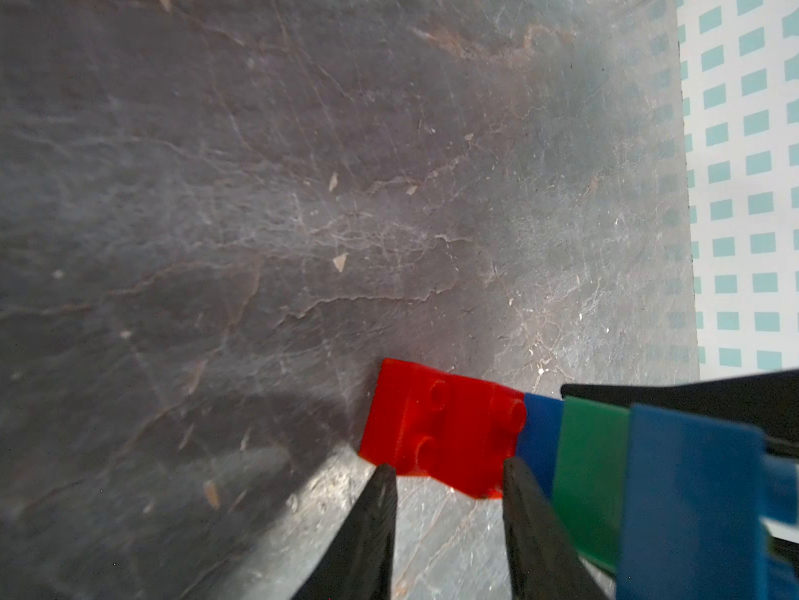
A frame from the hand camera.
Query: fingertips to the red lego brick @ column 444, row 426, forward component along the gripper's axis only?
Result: 0.018 m
